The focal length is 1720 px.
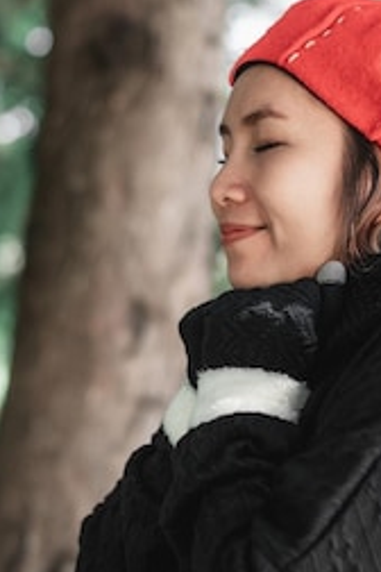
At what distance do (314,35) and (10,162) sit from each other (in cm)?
582

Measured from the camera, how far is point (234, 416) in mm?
1710

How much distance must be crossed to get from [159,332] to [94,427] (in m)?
0.33

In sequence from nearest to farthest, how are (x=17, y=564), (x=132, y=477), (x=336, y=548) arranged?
(x=336, y=548) → (x=132, y=477) → (x=17, y=564)

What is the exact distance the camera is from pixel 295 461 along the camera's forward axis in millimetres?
1637

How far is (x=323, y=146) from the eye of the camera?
1.95 meters

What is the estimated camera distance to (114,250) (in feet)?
15.8

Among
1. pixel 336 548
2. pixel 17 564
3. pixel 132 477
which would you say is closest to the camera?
pixel 336 548

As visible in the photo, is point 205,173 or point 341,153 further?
point 205,173

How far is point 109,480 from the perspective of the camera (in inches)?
186

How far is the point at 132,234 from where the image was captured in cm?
482

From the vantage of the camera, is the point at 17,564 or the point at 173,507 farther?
the point at 17,564

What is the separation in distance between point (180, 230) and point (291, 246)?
2.96m

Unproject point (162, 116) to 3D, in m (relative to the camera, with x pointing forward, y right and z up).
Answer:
(4.87, -0.08, 0.48)

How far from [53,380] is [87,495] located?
33cm

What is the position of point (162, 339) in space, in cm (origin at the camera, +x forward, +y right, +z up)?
(484, -8, -15)

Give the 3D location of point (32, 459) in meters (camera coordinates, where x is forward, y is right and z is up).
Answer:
(4.75, -0.43, -0.48)

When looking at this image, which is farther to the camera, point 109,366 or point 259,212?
point 109,366

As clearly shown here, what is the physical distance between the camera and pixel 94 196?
484cm

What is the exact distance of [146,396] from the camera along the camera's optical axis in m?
4.78

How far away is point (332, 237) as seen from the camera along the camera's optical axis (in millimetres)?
1935

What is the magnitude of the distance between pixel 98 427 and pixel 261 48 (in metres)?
2.81

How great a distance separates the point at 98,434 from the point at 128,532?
2.83 meters
